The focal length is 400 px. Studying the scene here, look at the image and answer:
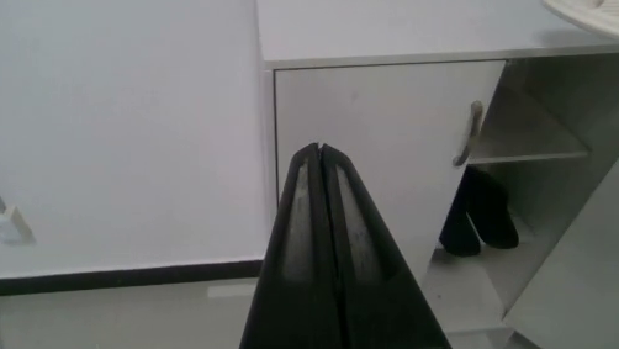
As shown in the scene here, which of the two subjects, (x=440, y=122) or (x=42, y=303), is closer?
(x=440, y=122)

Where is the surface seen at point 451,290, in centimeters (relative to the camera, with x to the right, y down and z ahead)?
(35.2, 28.7, 102.1)

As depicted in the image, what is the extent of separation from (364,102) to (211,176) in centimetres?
53.8

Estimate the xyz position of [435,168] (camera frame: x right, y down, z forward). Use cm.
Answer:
(17.1, -0.8, 56.1)

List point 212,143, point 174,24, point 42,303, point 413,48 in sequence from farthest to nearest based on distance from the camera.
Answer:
point 42,303 > point 212,143 > point 174,24 > point 413,48

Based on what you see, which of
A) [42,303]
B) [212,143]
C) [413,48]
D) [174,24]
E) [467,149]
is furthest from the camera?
[42,303]

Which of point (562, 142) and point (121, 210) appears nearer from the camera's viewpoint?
point (562, 142)

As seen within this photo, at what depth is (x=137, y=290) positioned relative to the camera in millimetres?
1128

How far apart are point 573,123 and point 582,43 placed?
0.32 m

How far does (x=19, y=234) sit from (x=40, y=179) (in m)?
0.18

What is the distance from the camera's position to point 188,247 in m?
1.07

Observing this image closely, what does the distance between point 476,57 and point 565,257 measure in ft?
1.69

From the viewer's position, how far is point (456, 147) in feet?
1.78

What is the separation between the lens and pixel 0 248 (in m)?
0.98

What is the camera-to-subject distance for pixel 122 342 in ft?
3.38

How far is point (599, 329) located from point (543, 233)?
0.20 metres

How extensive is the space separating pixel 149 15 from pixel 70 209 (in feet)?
1.72

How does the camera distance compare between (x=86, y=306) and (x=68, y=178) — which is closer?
(x=68, y=178)

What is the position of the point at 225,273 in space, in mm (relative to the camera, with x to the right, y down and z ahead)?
(-241, 281, 1144)

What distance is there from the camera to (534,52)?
456 mm

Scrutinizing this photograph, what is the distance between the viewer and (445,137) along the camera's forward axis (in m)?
0.53

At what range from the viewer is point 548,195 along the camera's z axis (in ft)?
2.65

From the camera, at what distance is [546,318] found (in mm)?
870
